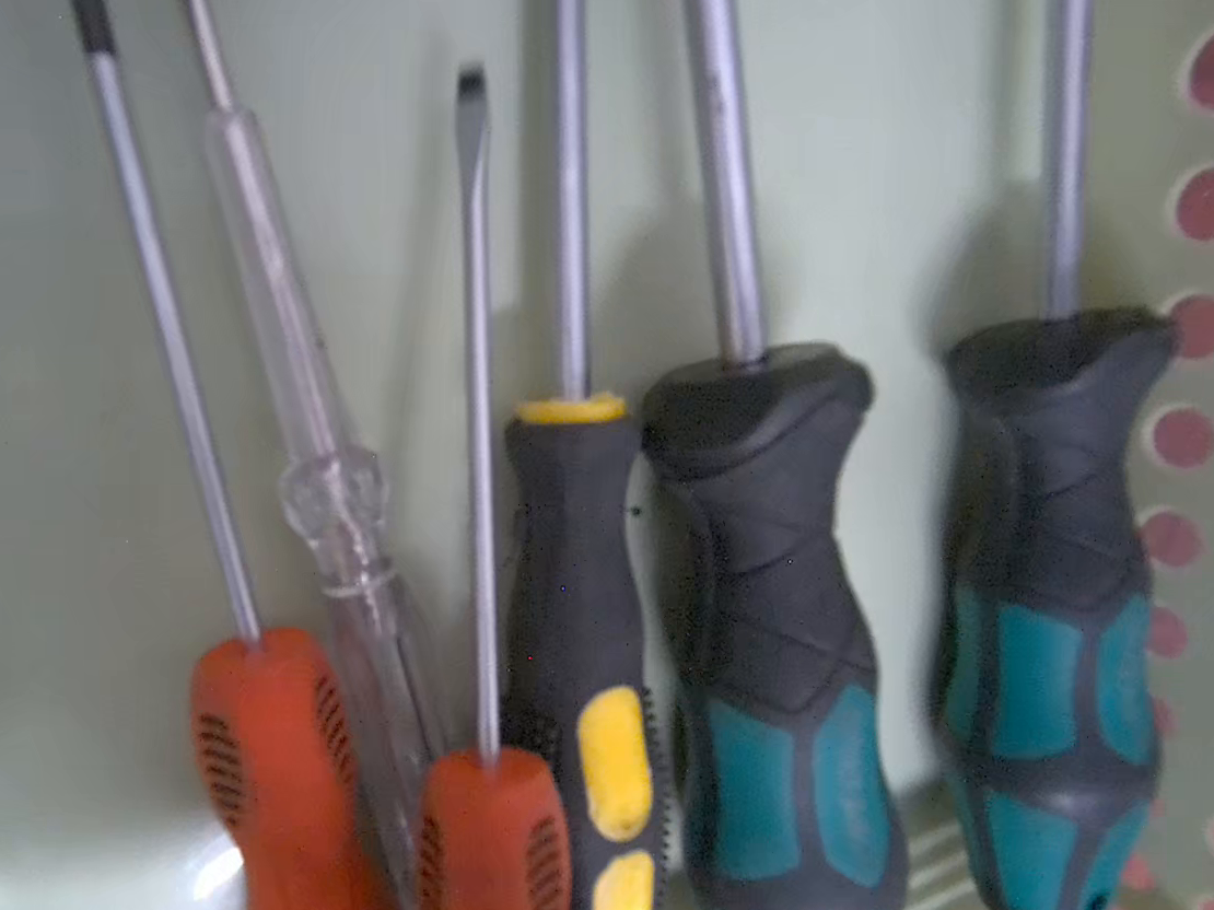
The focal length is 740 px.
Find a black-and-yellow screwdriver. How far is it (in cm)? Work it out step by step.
Position in the image: (573, 620)
Edge pixels: (507, 450), (638, 442)
Apparent size = sqrt((638 - 507)^2 + (450 - 442)^2) = 131 px
True size ≈ 1.7 cm
Depth = focal length * true size / apparent size = 740 * 1.7 / 131 = 9.6 cm
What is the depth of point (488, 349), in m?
0.095
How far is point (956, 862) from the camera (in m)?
0.152
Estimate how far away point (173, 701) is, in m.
0.104
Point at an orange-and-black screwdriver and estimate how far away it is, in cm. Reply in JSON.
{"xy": [268, 707], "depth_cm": 9.2}
